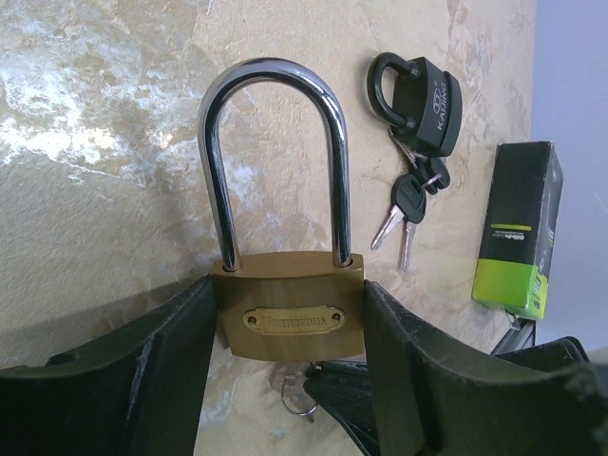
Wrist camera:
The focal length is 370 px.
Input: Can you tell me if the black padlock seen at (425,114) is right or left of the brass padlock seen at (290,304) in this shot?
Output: right
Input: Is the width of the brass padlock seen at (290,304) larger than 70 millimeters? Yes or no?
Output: no
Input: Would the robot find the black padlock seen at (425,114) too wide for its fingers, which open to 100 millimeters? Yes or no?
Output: no
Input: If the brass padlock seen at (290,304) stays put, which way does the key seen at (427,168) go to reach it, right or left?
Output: left
